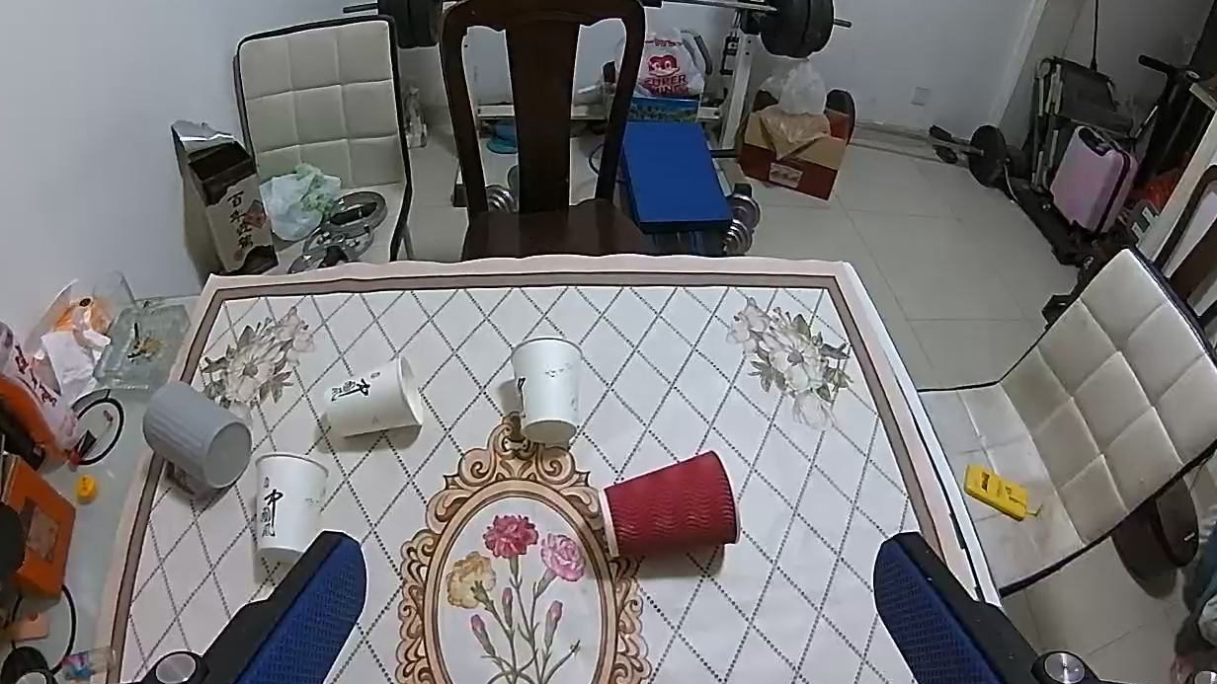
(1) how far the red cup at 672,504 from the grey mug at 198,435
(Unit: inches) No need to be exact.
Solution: 18 inches
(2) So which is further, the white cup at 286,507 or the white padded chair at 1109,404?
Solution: the white padded chair
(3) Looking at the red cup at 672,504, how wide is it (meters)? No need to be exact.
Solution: 0.08 meters
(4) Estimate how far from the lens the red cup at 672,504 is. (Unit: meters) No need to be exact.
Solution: 0.50 meters
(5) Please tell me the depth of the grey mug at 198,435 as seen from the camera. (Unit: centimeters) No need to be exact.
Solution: 48 centimeters
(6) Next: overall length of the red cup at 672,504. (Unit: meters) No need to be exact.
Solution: 0.11 meters
